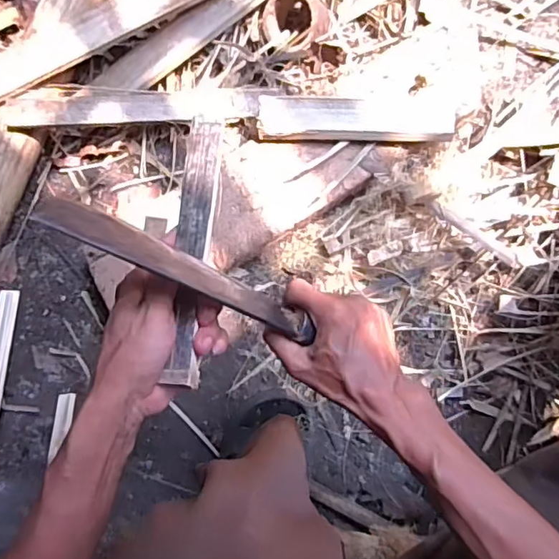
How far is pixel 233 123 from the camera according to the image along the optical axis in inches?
27.58

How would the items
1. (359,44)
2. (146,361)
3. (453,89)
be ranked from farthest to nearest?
(359,44) → (453,89) → (146,361)

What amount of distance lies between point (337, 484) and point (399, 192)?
37.3 cm

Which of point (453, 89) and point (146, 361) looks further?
point (453, 89)

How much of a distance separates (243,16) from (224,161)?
0.196m

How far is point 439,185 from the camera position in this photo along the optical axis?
2.109ft

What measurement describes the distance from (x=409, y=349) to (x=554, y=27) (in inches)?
17.69

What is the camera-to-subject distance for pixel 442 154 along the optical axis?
64.9cm

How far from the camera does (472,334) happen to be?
0.677 meters

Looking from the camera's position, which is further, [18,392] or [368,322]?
[18,392]

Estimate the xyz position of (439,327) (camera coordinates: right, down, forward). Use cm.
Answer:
(20.2, 6.1, 68.1)

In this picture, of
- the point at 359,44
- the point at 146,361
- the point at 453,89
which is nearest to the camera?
the point at 146,361

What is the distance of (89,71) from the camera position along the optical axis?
2.433 ft

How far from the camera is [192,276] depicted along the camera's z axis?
0.370 metres

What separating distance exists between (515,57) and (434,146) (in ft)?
0.590

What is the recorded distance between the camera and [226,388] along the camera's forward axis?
0.694 m

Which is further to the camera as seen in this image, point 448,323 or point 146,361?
point 448,323

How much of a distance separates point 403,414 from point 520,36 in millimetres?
542

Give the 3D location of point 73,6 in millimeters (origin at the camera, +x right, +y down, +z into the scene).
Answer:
(-260, -345, 687)

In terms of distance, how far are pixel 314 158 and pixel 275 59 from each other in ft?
0.480

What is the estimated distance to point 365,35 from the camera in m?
0.708

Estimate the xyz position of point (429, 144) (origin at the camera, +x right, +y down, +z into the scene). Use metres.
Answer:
(0.177, -0.159, 0.634)

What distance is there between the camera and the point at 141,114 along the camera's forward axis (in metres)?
0.689
